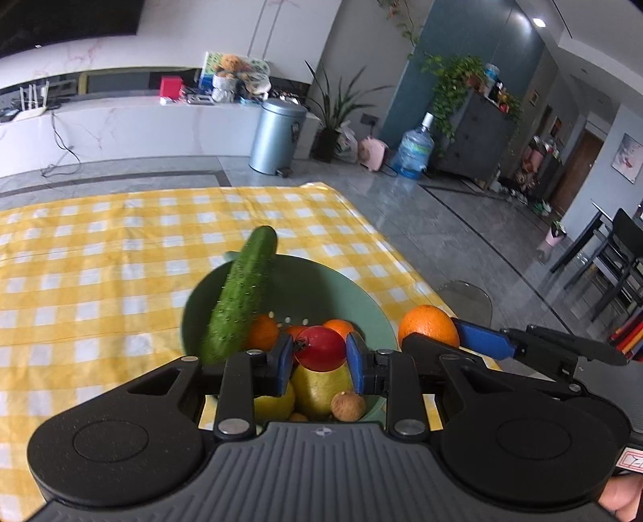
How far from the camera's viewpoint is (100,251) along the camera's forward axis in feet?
1.094

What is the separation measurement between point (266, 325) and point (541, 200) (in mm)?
5652

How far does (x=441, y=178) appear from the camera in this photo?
2.821m

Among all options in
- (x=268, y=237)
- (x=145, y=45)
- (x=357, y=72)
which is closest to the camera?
(x=268, y=237)

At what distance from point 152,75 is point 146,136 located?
425 mm

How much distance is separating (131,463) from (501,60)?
12.140 ft

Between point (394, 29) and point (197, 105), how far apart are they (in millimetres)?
1569

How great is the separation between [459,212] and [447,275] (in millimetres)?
1061

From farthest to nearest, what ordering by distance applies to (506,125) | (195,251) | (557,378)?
(506,125), (195,251), (557,378)

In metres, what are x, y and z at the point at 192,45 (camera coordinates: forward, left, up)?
(1.249, 0.754, 1.284)

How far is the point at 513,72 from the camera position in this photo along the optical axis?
239.6 centimetres

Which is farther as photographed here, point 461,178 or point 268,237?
point 461,178

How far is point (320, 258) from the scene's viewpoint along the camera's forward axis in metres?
0.470

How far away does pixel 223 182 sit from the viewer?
139.7 cm

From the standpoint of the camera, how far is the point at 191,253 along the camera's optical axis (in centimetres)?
39.2

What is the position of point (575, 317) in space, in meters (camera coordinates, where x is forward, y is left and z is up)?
(1.619, -1.880, -0.360)

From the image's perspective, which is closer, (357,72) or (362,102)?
(357,72)

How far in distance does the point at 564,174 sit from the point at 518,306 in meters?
4.489

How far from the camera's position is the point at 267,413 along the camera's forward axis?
0.675 feet

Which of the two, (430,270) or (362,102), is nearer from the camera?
(430,270)

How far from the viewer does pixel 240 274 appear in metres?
0.257

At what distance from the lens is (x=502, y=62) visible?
223.5 centimetres

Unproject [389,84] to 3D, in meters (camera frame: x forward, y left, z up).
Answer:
(2.065, -0.536, 1.492)
